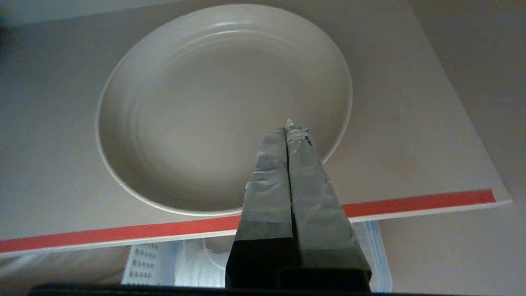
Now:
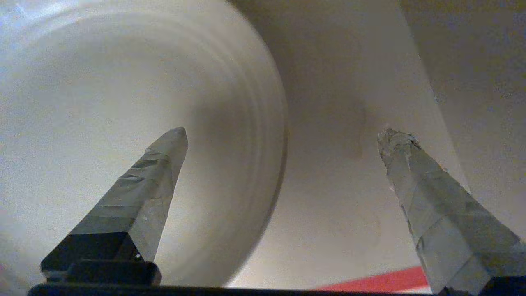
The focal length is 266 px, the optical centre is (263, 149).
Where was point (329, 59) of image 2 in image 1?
[376, 65]
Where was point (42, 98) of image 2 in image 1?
[184, 80]
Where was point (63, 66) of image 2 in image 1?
[198, 63]
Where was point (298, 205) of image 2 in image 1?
[355, 152]
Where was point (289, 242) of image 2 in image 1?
[348, 175]
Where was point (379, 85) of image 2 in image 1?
[413, 81]
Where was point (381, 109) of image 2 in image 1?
[415, 95]
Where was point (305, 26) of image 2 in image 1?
[359, 45]
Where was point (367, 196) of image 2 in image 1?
[406, 149]
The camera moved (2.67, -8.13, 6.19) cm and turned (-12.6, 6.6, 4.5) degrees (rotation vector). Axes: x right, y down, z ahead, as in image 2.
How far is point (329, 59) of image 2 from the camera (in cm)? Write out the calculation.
Same point in image 1: (376, 65)
Lens distortion: small
With the camera's turn undone = (376, 65) rotated by (12.6, -6.6, -4.5) degrees = (341, -8)
Disparity in y = -8 - 59 = -67 px
Pixels from centre = -8 - 149 = -157 px
Depth = (focal length * move down - pixels from centre * move ahead) / disparity = (266 * (-8.13) - (-157) * 6.19) / (-67) = (-2162.58 - (-971.83)) / (-67) = -1190.75 / (-67) = 17.8 cm
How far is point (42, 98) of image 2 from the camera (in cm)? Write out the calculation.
Same point in image 1: (184, 80)
Lens distortion: small
With the camera's turn undone = (184, 80) rotated by (12.6, -6.6, -4.5) degrees = (132, 17)
Disparity in x = 132 - 42 = 90 px
Pixels from centre = 132 - 263 = -131 px
Depth = (focal length * move right - pixels from centre * move ahead) / disparity = (266 * 2.67 - (-131) * 6.19) / 90 = (710.22 - (-810.89)) / 90 = 1521.11 / 90 = 16.9 cm
